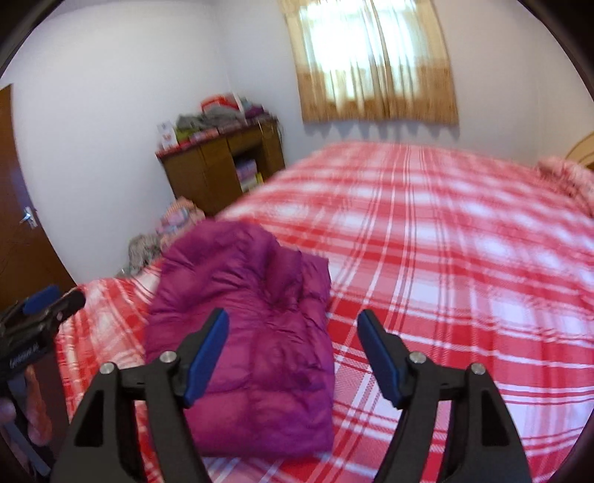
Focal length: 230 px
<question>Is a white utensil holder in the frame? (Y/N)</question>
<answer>N.</answer>
<question>I'd like the distance from the camera to the spot at pixel (107, 252).</question>
<answer>56.7 inches, roughly.</answer>
<question>Is the folded jacket seen at (256, 327) nearer than 19 inches to the camera or not? (Y/N)
If something is missing from the image, reply "can't see it".</question>
<answer>Y.</answer>
<question>Depth order question: does the spot at pixel (299, 359) come after the spot at pixel (379, 81) going away from the camera? (Y/N)</question>
<answer>N.</answer>
